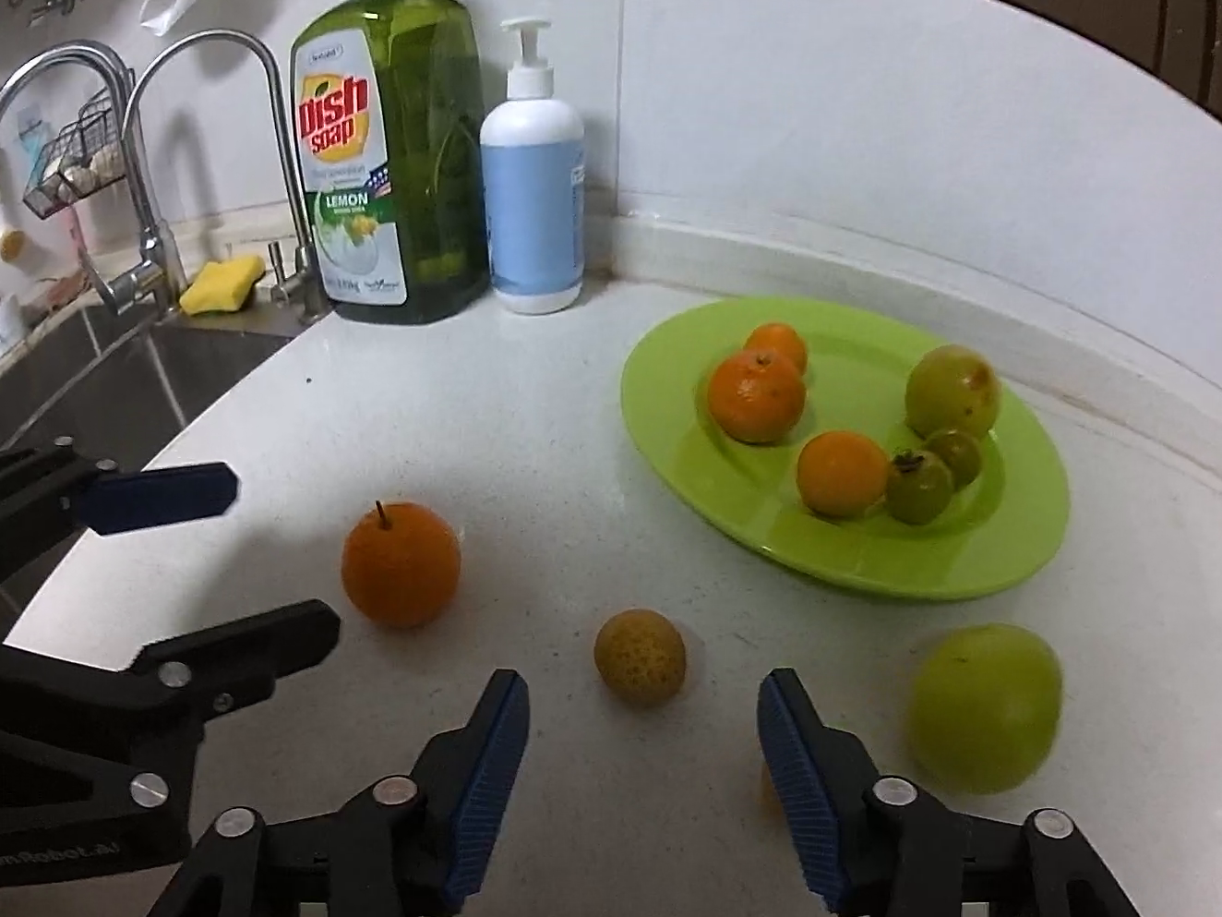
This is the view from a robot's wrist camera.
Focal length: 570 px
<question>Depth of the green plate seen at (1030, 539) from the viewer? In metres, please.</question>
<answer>The green plate seen at (1030, 539) sits about 0.194 metres away.</answer>
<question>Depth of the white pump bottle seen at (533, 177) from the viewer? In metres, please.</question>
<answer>The white pump bottle seen at (533, 177) sits about 0.264 metres away.</answer>
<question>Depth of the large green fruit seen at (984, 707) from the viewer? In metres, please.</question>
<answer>The large green fruit seen at (984, 707) sits about 0.122 metres away.</answer>
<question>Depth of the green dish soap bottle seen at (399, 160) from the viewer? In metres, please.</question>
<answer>The green dish soap bottle seen at (399, 160) sits about 0.244 metres away.</answer>
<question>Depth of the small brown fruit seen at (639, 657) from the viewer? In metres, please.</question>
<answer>The small brown fruit seen at (639, 657) sits about 0.151 metres away.</answer>
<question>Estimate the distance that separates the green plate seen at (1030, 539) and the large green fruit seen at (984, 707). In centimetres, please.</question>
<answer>Roughly 11.0 centimetres.</answer>
